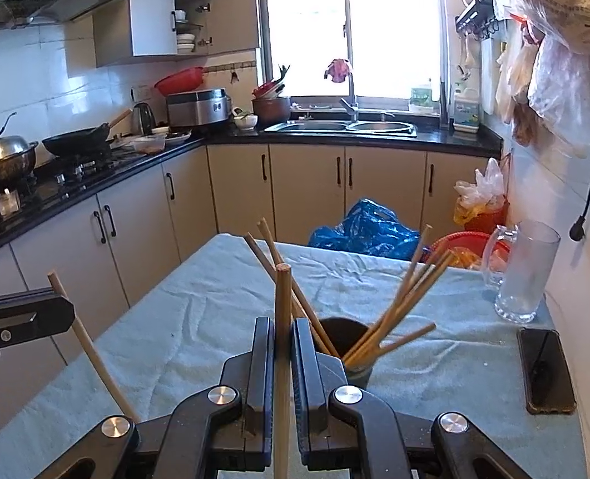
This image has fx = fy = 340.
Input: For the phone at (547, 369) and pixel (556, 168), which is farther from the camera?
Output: Pixel (556, 168).
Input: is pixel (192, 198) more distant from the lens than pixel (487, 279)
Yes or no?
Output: Yes.
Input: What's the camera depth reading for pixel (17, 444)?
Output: Around 26.3 centimetres.
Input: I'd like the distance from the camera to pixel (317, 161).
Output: Around 156.5 centimetres.
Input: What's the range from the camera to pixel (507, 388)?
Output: Around 36.0 centimetres.
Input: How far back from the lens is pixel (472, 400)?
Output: Around 35.4 centimetres.
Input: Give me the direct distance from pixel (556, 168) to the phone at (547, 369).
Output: Around 60.4 centimetres.
